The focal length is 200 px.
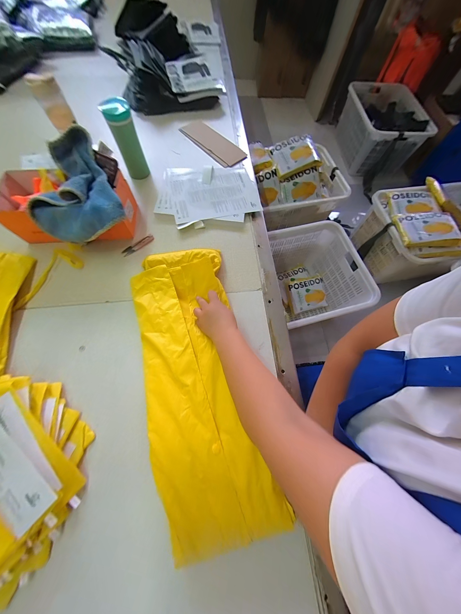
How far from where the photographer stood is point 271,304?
1.766 ft

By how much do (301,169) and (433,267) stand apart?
1146 millimetres

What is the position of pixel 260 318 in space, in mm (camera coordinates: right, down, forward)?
(81, 31, 524)

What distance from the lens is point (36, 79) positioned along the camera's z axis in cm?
57.7

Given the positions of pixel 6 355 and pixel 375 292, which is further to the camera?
pixel 375 292

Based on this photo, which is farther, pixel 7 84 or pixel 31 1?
pixel 31 1

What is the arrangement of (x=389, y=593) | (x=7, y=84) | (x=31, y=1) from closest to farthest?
(x=389, y=593), (x=7, y=84), (x=31, y=1)

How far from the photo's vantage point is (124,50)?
0.99m

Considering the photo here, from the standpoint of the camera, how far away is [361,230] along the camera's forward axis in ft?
5.52

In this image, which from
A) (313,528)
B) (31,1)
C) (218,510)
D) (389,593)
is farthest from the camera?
(31,1)

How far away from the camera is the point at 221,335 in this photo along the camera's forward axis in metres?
0.40

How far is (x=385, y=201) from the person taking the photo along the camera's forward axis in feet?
5.25

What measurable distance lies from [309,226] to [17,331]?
144.0 cm

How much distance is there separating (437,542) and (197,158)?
3.249 ft

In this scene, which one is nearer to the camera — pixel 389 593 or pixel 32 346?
pixel 389 593

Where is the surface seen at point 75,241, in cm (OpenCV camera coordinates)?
(-41.8, -17.7, 52.9)

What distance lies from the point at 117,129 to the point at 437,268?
1976mm

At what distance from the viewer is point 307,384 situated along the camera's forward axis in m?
0.65

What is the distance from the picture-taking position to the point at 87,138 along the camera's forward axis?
49.1 centimetres

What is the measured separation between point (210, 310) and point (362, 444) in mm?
327

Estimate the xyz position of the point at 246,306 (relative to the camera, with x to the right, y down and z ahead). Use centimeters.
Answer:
(4.4, 0.0, 53.4)

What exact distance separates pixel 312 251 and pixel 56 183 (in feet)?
4.84

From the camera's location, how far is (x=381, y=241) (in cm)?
152.5
